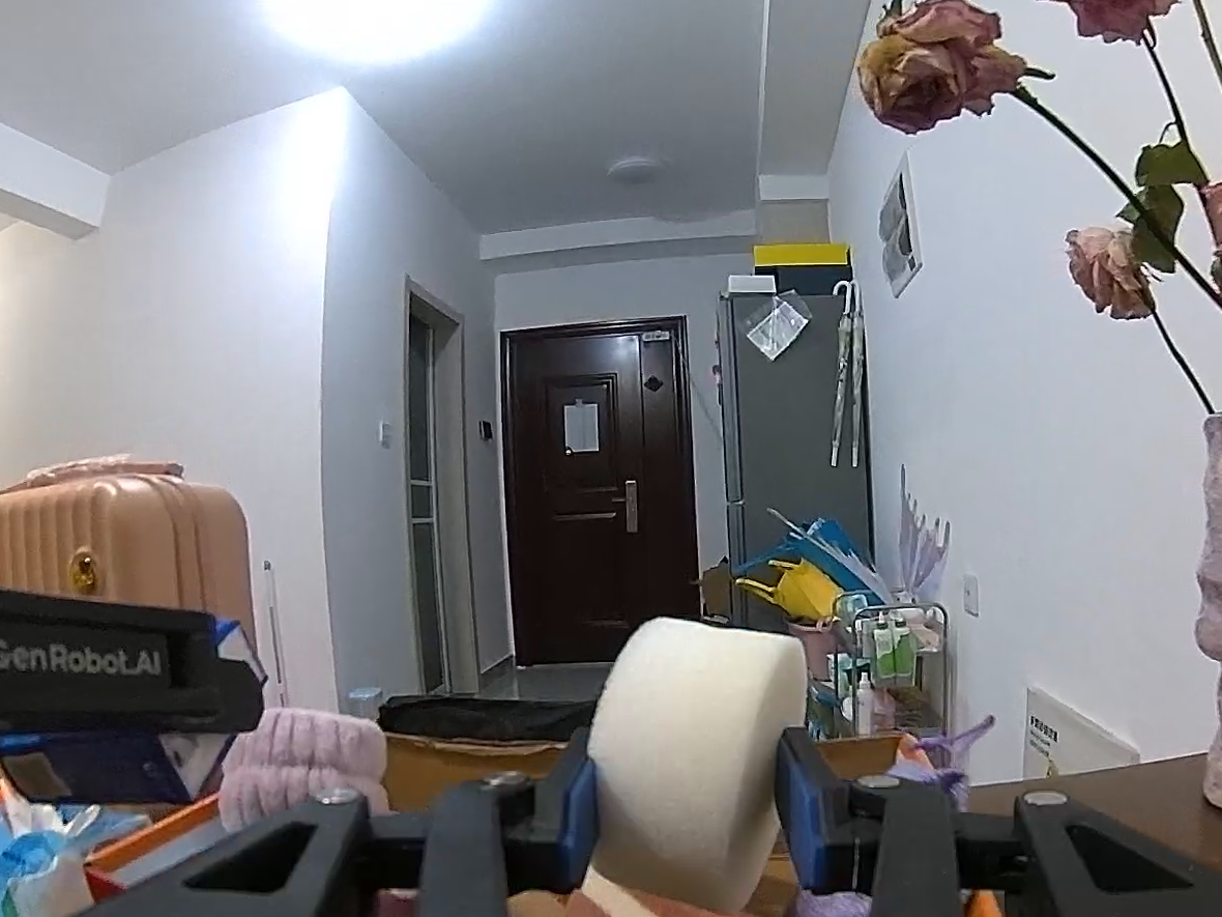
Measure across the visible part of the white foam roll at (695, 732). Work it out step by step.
Real span ≈ 4.7 cm
Endpoints: (659, 894), (719, 627)
Span in pixels = √((719 − 659)² + (894 − 627)²) = 274 px
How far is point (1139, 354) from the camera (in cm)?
87.6
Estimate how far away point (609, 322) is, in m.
4.593
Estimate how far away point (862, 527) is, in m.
2.941
